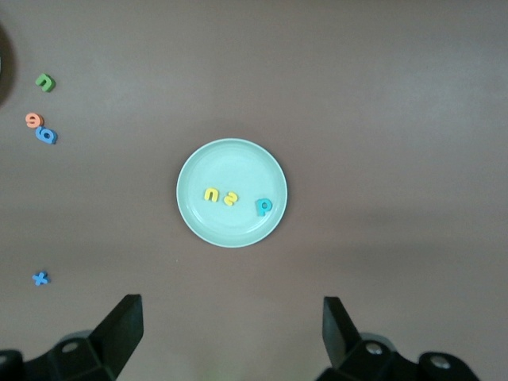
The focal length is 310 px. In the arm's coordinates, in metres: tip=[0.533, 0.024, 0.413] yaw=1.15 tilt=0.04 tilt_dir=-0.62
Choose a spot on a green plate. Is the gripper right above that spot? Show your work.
Green plate: pixel (230, 163)
Where the gripper would land: (249, 190)
Offset right in the image ≈ -0.033 m
Offset up in the image ≈ 0.050 m
Image right, in the arm's axes = (cos(yaw), sin(yaw)) = (cos(1.15), sin(1.15)) = (0.408, 0.913)
Image up, in the arm's axes = (-sin(yaw), cos(yaw)) = (-0.913, 0.408)
Move = offset right × image right + offset up × image up = -0.033 × (0.408, 0.913) + 0.050 × (-0.913, 0.408) = (-0.059, -0.010) m
Target = tip + move = (0.533, 0.024) + (-0.059, -0.010) = (0.474, 0.014) m
Length of the move = √((-0.059)² + (-0.010)²) = 0.060 m
Lined up (within 0.02 m)? 0.060 ≥ 0.02, so no
